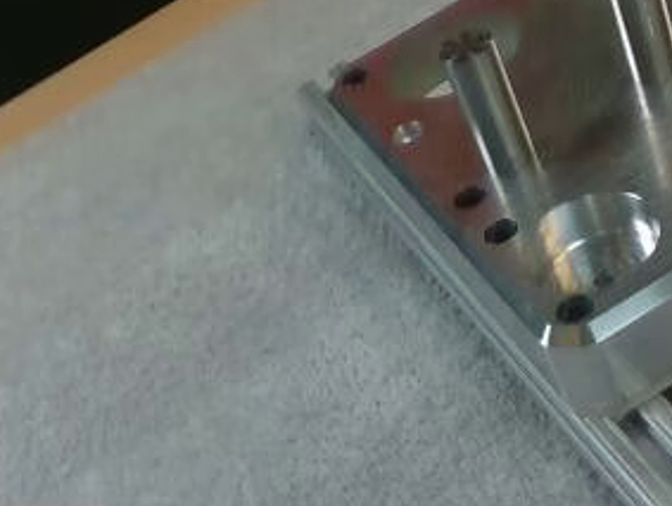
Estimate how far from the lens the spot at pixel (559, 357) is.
About 0.392 m from the camera.

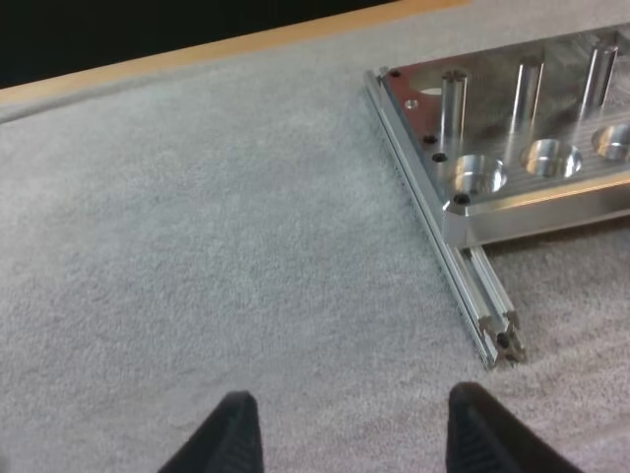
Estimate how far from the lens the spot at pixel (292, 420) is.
About 0.357 m from the camera.

